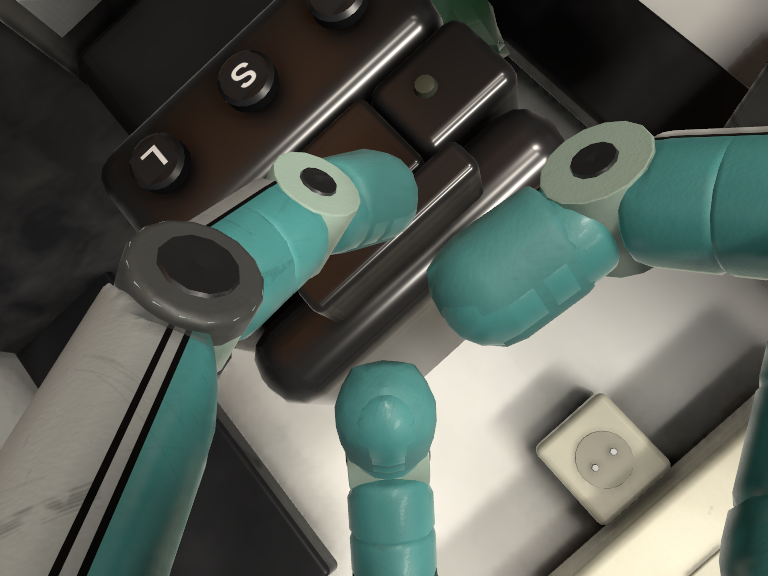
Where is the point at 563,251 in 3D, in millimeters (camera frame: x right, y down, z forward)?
(24, -5, 89)

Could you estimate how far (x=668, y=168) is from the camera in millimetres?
82

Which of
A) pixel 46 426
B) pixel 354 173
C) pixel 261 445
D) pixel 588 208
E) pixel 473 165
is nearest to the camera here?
pixel 46 426

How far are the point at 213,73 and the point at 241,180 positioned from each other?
4.1cm

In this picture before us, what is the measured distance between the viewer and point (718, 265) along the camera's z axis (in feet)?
0.27

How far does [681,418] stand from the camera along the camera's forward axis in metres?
0.53

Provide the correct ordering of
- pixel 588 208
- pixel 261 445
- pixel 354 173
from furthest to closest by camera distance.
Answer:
1. pixel 261 445
2. pixel 354 173
3. pixel 588 208

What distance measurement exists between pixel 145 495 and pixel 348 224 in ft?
0.20

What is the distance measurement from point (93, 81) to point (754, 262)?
36.8 centimetres

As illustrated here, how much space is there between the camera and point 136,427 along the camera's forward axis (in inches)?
2.51

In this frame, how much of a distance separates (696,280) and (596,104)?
0.541 feet

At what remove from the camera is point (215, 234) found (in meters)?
0.09

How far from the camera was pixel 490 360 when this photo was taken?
56.5 cm

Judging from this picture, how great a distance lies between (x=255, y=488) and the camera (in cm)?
52.8

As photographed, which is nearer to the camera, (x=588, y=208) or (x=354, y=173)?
(x=588, y=208)

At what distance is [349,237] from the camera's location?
0.12m

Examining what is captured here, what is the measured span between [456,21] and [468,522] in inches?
17.12

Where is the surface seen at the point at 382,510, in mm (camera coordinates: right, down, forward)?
(0, 43, 129)

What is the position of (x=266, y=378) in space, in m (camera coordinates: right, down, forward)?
(-0.037, 0.028, 0.207)

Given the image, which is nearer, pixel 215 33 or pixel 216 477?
pixel 215 33

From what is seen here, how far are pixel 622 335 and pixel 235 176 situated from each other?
41.6 centimetres

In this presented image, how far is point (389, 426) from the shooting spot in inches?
4.33

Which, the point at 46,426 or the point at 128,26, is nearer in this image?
the point at 46,426
